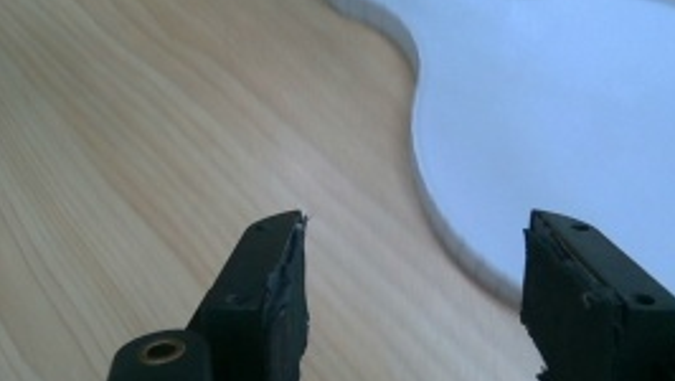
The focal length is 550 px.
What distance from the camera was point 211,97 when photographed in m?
0.268

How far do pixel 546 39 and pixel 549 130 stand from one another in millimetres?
52

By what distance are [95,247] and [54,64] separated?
0.369ft

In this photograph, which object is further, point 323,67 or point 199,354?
point 323,67

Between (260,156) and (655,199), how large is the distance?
163 mm

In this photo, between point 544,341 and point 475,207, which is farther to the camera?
point 475,207

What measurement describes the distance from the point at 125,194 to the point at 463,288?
0.149 metres

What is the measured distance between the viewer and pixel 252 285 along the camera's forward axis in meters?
0.076

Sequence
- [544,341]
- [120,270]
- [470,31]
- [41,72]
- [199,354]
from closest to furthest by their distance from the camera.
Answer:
[199,354]
[544,341]
[120,270]
[470,31]
[41,72]

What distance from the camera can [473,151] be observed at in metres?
0.223

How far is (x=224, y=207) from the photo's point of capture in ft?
0.777

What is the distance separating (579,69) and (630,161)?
0.051 m

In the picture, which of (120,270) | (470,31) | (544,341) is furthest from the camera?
(470,31)

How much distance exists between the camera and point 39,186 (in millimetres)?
252

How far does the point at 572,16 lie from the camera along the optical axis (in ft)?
0.845

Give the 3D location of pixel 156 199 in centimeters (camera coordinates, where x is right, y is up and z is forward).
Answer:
(-7.8, -0.4, 24.2)

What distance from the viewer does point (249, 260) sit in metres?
0.084

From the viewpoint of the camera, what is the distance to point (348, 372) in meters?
0.196

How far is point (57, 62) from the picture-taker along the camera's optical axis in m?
0.291

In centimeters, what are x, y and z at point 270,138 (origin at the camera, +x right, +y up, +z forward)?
(-3.0, 2.3, 25.2)

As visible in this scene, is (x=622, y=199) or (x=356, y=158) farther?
(x=356, y=158)

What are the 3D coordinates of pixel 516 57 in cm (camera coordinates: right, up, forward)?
(8.1, 6.0, 24.8)

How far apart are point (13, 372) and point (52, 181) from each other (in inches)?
3.32
